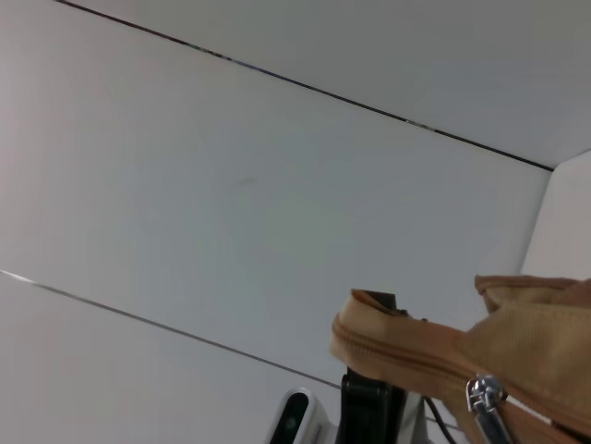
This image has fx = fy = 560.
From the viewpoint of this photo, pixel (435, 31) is 60 cm away.
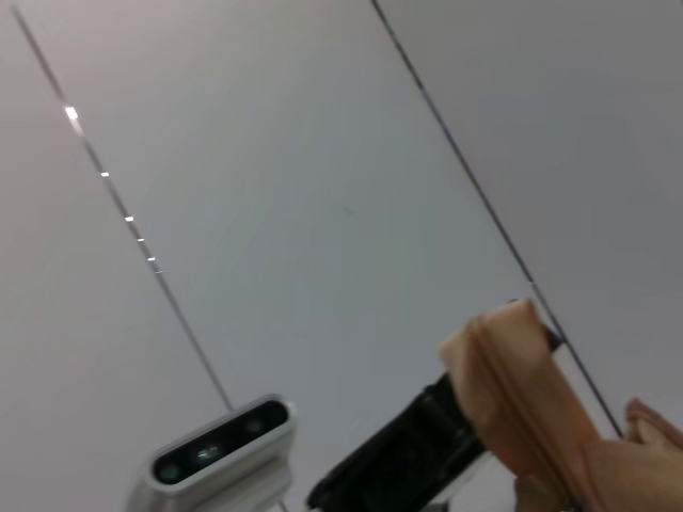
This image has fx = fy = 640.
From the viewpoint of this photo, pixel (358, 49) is 84 cm away.
